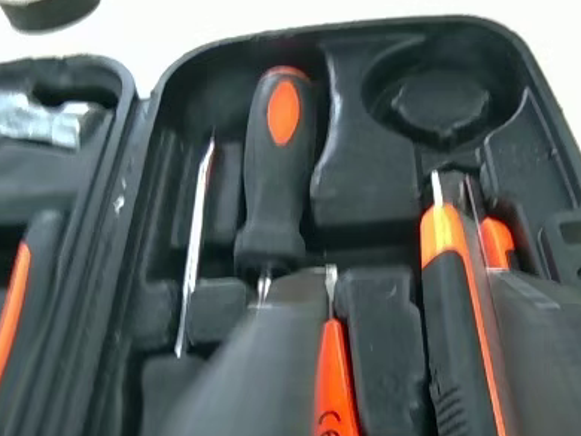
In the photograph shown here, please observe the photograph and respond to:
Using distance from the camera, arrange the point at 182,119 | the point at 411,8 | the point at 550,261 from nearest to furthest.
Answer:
the point at 550,261 → the point at 182,119 → the point at 411,8

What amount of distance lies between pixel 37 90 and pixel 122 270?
0.377ft

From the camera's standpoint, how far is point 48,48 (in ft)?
1.026

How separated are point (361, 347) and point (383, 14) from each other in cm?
18.1

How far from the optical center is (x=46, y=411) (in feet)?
0.511

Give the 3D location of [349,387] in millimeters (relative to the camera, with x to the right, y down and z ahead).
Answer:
(15, 44, 149)

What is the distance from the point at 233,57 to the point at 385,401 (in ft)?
0.511

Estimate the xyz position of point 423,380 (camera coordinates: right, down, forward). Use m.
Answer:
(0.034, 0.042, 0.146)

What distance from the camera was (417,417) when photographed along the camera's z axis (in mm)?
142

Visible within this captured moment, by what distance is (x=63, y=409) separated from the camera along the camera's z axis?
155 millimetres

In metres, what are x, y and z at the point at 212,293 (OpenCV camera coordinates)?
(-0.022, 0.022, 0.173)

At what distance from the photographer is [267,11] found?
0.973 feet

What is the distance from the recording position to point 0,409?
0.159m

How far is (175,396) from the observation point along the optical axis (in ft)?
0.515

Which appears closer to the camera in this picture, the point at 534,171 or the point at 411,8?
the point at 534,171

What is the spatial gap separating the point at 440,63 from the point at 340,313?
119mm

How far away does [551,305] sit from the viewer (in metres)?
0.079

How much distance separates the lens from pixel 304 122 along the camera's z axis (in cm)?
21.1

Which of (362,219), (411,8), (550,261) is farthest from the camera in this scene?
(411,8)

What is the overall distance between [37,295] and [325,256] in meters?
0.086

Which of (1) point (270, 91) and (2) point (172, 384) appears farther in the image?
(1) point (270, 91)

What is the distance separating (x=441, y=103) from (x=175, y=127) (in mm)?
99
